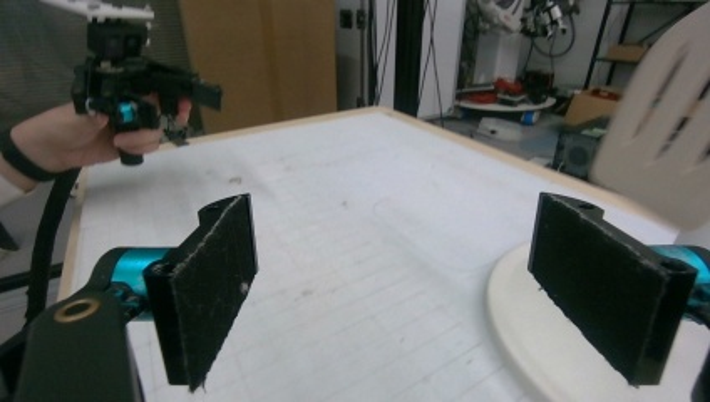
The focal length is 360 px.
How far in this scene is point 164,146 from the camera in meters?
0.57

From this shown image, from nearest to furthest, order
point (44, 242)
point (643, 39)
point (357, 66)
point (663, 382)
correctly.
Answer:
1. point (663, 382)
2. point (44, 242)
3. point (357, 66)
4. point (643, 39)

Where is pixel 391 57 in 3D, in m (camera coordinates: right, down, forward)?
(0.159, -0.625, 1.575)

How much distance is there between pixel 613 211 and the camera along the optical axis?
383 mm

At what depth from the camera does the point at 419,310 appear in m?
0.27

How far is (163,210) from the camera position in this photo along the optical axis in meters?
0.40

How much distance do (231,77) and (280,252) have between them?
1772mm

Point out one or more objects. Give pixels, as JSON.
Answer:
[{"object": "spatula", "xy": [657, 126]}]

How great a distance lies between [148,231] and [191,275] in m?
0.34

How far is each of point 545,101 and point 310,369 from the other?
309.3 cm

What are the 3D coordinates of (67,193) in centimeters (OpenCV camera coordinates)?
(-33.1, -0.9, 41.6)

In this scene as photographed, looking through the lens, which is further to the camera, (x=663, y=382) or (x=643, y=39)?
(x=643, y=39)

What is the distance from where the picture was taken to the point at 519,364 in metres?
0.21

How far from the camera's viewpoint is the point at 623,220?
0.37m

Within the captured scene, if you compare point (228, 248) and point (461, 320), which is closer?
point (228, 248)

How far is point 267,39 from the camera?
1839mm

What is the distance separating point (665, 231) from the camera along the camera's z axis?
0.35 m

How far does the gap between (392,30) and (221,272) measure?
1595mm
